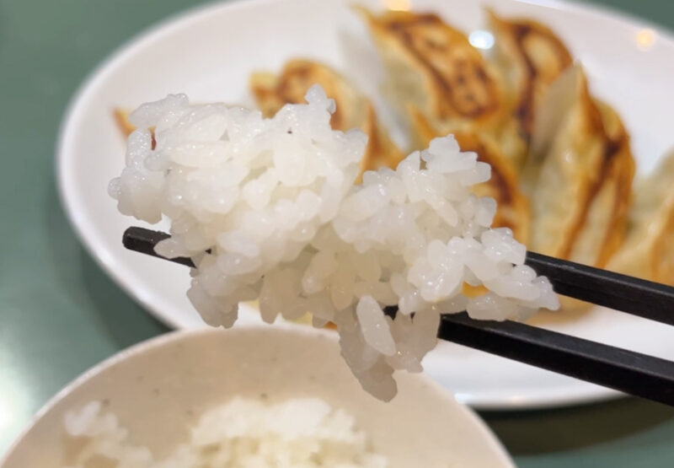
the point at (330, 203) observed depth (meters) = 0.152
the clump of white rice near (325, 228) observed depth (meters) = 0.155
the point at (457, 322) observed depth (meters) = 0.159
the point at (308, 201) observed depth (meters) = 0.152
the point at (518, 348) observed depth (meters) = 0.157
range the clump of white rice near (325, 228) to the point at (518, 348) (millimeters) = 35
